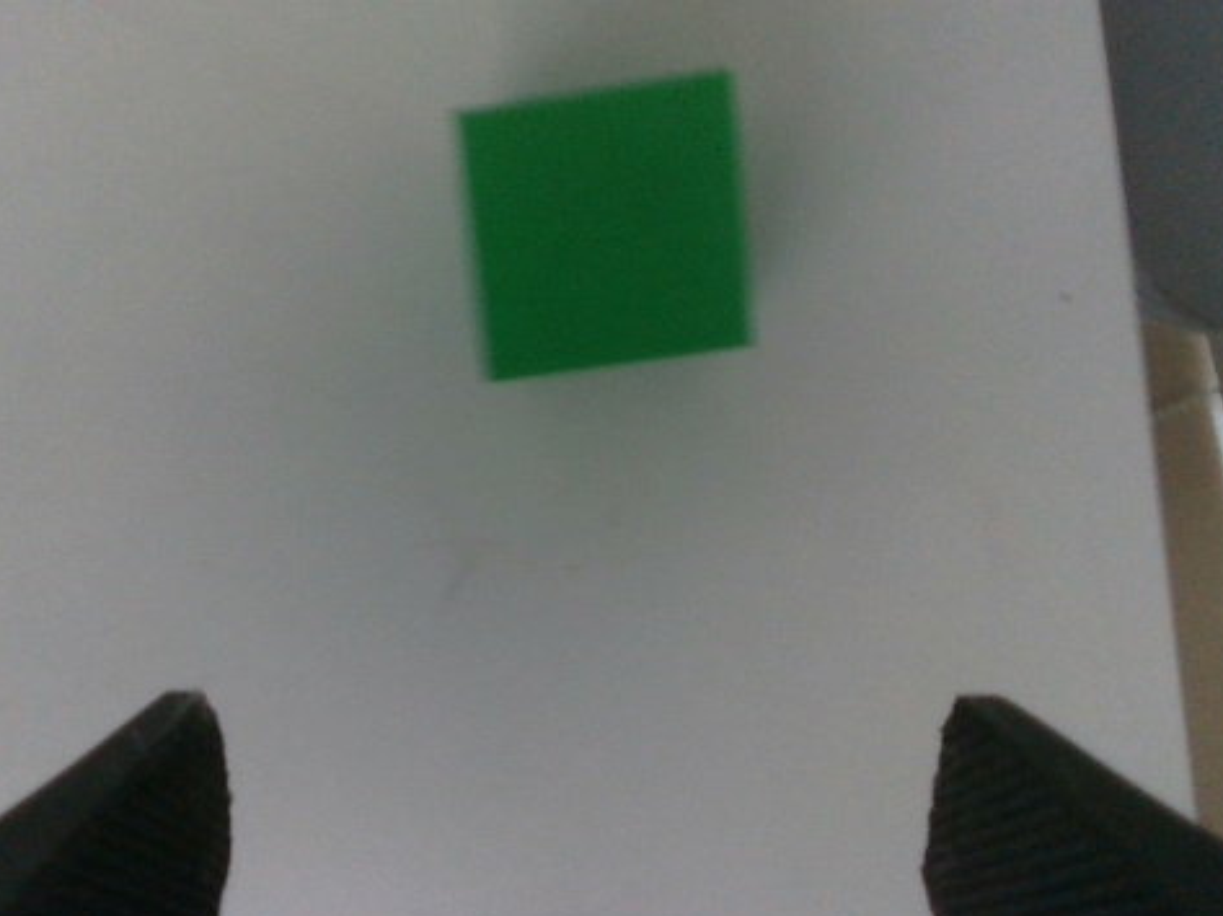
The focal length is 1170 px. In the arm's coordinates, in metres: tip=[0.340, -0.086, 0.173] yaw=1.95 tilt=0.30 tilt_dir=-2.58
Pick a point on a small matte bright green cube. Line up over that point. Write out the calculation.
Small matte bright green cube: at (601, 169)
Where the gripper would land: (581, 574)
Error right in the picture ~ 0.005 m
Error up in the picture ~ 0.079 m
Picture right, in the arm's axes = (cos(yaw), sin(yaw)) = (cos(1.95), sin(1.95)) = (-0.370, 0.929)
Picture up, in the arm's axes = (-sin(yaw), cos(yaw)) = (-0.929, -0.370)
Move = error right * picture right + error up * picture up = 0.005 * (-0.370, 0.929) + 0.079 * (-0.929, -0.370) = (-0.075, -0.025) m
Target = tip + move = (0.340, -0.086) + (-0.075, -0.025) = (0.265, -0.111) m
Distance to move = sqrt((-0.075)**2 + (-0.025)**2) = 0.079 m
Lined up already (within 0.02 m)? 0.079 >= 0.02, so no
